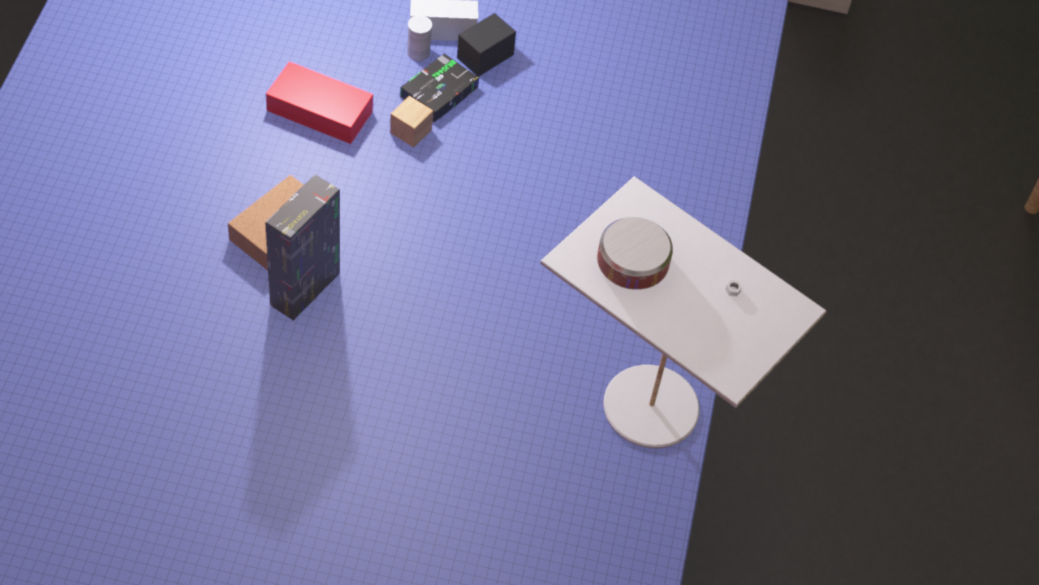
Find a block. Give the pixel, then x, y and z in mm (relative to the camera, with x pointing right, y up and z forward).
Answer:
(411,121), at (-150, 236, 2473)

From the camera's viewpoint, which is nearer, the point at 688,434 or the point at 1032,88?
the point at 688,434

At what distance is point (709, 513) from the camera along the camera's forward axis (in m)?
3.12

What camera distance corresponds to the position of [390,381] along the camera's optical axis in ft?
7.46

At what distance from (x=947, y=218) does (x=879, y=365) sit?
40.1cm

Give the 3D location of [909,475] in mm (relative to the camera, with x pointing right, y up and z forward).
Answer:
(698, -328, 3202)

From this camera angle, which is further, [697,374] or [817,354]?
[817,354]

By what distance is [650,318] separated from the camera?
6.677 feet

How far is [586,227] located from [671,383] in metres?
0.30

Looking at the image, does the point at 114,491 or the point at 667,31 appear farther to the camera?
the point at 667,31

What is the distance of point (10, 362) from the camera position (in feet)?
7.37

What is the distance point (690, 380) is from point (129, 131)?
849mm

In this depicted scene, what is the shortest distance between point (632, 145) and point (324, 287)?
1.641ft

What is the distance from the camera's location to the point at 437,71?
255.7 cm

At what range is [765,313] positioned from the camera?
205.2 centimetres

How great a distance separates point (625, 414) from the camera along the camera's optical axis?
226.5cm

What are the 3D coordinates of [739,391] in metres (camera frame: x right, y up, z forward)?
(0.244, -0.110, 1.987)

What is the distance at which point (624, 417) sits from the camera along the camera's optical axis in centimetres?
226.3
